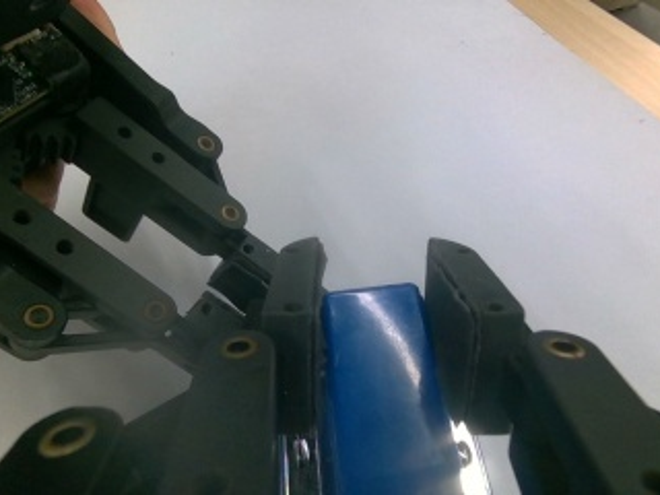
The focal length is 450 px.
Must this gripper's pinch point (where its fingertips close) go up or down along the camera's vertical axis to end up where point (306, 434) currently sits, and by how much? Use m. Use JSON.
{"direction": "down", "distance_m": 0.026}

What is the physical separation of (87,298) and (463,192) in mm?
159

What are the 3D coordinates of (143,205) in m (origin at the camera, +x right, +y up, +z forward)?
(-0.053, 0.012, 0.129)

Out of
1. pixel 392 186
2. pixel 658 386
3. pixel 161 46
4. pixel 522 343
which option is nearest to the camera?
pixel 522 343

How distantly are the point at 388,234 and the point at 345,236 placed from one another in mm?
18

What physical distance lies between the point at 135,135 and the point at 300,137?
0.12 metres

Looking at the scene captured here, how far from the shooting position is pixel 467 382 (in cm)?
7.3

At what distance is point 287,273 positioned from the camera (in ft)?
0.28

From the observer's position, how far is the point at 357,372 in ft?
0.26

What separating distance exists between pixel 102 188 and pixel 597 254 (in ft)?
0.61

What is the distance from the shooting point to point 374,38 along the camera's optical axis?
0.922 ft

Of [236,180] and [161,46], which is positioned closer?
[236,180]

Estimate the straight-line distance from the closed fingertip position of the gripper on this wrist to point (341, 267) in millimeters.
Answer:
66

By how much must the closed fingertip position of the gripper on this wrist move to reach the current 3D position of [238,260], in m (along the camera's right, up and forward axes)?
(-0.035, 0.003, 0.012)

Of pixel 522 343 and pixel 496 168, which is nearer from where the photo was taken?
pixel 522 343

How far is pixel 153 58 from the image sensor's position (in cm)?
26.4

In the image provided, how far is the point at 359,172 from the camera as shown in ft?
0.69

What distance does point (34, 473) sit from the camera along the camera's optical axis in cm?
5.0

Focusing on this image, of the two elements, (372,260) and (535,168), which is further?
(535,168)

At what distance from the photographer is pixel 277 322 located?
71 millimetres

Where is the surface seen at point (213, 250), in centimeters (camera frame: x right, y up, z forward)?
(-3.3, -0.1, 12.9)

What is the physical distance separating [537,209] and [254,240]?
133 millimetres

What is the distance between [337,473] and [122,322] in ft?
0.19

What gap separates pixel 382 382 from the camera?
7.7 cm

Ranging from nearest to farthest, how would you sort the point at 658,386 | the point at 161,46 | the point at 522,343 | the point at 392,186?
the point at 522,343
the point at 658,386
the point at 392,186
the point at 161,46

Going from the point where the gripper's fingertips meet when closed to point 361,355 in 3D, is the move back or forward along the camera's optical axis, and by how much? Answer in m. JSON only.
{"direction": "back", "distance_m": 0.033}

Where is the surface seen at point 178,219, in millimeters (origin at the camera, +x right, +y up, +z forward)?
(-43, 8, 128)
